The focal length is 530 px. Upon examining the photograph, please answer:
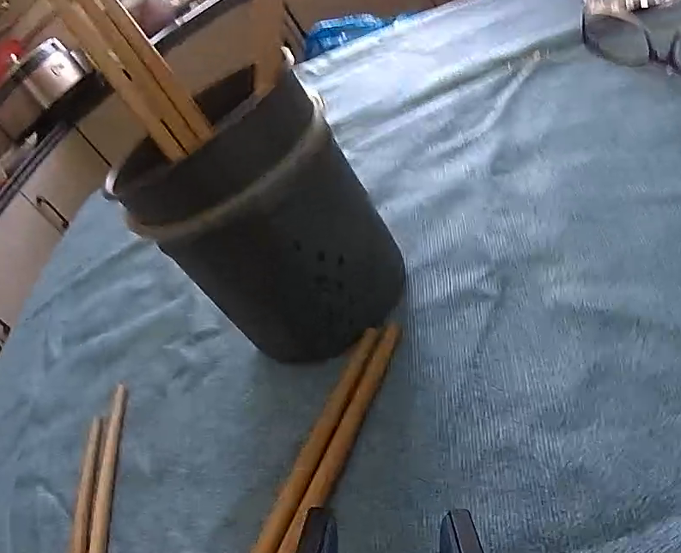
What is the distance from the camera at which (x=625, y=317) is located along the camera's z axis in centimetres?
15.3

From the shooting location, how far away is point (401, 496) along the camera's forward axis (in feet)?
0.49

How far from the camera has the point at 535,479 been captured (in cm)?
13.2

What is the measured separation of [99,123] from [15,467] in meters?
1.46

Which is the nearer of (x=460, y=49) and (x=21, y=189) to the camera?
(x=460, y=49)

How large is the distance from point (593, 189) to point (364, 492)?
0.501 feet

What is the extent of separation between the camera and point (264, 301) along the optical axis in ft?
0.61

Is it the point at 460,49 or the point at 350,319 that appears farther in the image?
the point at 460,49

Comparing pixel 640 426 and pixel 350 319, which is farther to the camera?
pixel 350 319

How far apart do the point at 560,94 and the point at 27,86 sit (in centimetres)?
162.6

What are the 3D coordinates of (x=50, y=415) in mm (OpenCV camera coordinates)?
(-193, 81, 301)

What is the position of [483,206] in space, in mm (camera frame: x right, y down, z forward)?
(62, -32, 227)

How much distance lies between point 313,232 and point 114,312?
22.6 cm

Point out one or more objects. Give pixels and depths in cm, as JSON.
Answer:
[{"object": "wrinkled blue cloth", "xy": [609, 344], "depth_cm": 15.0}]

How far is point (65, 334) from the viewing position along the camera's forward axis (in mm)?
373

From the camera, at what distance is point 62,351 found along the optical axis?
0.35m

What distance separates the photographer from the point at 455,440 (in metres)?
0.15

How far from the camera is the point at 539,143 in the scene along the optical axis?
0.24m
